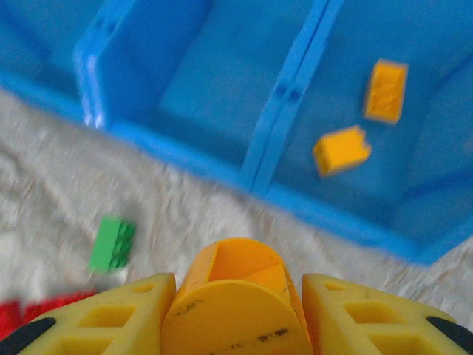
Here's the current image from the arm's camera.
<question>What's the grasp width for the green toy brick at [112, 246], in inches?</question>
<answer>Maybe 1.3 in.</answer>
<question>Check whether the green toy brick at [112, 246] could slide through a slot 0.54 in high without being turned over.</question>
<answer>No</answer>
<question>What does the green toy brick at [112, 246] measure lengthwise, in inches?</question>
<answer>That's around 1.8 in.</answer>
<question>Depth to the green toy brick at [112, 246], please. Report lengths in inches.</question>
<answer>Approximately 10.2 in.</answer>
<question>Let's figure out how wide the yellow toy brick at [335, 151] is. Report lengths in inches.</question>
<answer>That'd be about 1.9 in.</answer>
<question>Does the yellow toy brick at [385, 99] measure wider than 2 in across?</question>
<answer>No</answer>
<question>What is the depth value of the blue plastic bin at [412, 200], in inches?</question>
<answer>Roughly 10.5 in.</answer>
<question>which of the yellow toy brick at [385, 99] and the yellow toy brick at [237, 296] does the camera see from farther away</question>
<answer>The yellow toy brick at [385, 99] is deeper.</answer>
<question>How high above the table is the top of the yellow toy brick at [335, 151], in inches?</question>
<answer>It reaches 1.5 in.</answer>
